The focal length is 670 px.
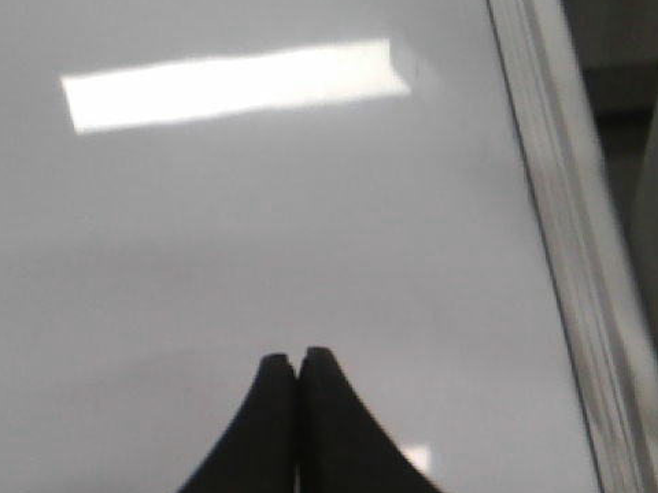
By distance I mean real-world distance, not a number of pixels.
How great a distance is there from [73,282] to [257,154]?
5.9 cm

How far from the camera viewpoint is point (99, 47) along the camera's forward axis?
18.5 centimetres

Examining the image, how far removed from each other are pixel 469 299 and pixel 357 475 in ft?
0.364

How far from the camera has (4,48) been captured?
18.1cm

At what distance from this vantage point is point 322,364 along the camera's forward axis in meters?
0.108

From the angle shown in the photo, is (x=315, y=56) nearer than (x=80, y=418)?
No

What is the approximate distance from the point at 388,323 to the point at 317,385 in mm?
80

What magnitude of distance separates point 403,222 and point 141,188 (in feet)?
0.236

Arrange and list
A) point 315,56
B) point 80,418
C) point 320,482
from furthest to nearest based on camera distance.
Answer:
point 315,56
point 80,418
point 320,482

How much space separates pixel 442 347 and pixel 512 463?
33 millimetres

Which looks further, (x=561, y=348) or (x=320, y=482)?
(x=561, y=348)

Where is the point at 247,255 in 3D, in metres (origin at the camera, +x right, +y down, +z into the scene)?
(-0.022, 0.002, 0.179)

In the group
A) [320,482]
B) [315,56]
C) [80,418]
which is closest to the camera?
[320,482]

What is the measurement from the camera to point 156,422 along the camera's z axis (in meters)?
0.168

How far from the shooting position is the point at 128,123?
0.596ft

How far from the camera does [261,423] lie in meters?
0.089

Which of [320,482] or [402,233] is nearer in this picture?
[320,482]

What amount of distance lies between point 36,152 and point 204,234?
50 mm

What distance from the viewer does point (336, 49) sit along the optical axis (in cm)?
19.4

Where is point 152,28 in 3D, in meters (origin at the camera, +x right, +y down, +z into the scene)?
(-0.050, -0.062, 0.188)

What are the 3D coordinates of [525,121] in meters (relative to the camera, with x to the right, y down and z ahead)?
(0.055, -0.035, 0.190)

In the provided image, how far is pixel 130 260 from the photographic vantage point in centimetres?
17.5

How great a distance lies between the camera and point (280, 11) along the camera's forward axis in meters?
0.194
